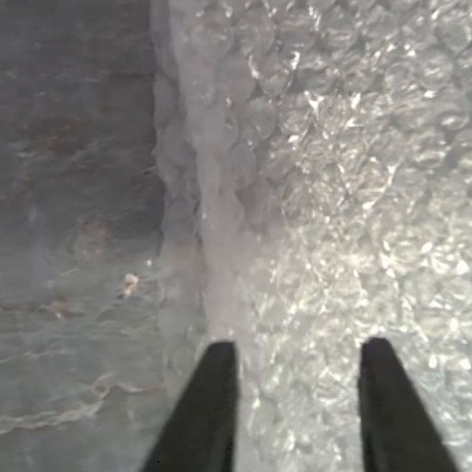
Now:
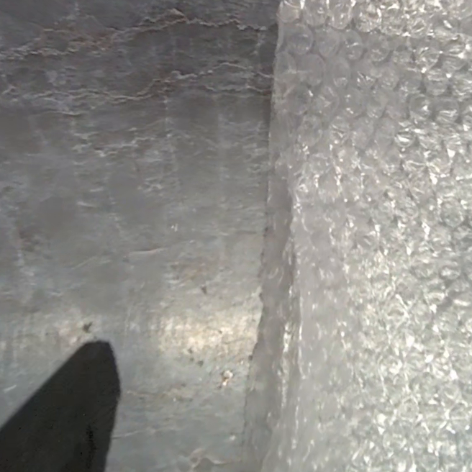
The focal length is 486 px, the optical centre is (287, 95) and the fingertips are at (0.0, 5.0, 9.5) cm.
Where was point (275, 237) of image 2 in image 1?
[169, 78]
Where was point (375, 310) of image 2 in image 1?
[339, 181]
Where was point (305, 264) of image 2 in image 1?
[212, 106]
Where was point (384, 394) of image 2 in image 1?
[361, 298]
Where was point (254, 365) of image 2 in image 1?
[166, 265]
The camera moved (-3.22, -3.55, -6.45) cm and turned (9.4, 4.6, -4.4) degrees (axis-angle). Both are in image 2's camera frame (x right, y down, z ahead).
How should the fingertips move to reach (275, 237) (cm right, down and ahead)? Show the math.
In image 1: (169, 78)
Lens distortion: small
Corrected for the turn = (169, 78) rotated by (-9.4, -4.6, 4.4) degrees = (124, 148)
Disparity in x = 124 - 275 = -151 px
Pixels from centre = 124 - 287 = -163 px
Depth = (focal length * move right - pixels from centre * move ahead) / disparity = (486 * (-3.22) - (-163) * (-6.45)) / (-151) = (-1564.92 - 1051.35) / (-151) = -2616.27 / (-151) = 17.3 cm
Right of the camera: about -0.4 cm
Down from the camera: about 4.7 cm
From the fingertips = (right, down, depth) - fingertips = (-0.4, 4.7, 17.3) - (0.0, 5.0, 9.5) = (-0.4, -0.3, 7.8) cm
Between the fingers? no
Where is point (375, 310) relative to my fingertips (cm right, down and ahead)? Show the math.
In image 1: (339, 181)
Lens distortion: small
Corrected for the turn = (339, 181) rotated by (-9.4, -4.6, 4.4) degrees = (291, 268)
Disparity in x = 291 - 375 = -84 px
Pixels from centre = 291 - 287 = 4 px
Depth = (focal length * move right - pixels from centre * move ahead) / disparity = (486 * (-3.22) - 4 * (-6.45)) / (-84) = (-1564.92 - (-25.8)) / (-84) = -1539.12 / (-84) = 18.3 cm
Right of the camera: about 3.3 cm
Down from the camera: about 7.6 cm
From the fingertips = (right, down, depth) - fingertips = (3.3, 7.6, 18.3) - (0.0, 5.0, 9.5) = (3.3, 2.6, 8.8) cm
Between the fingers? no
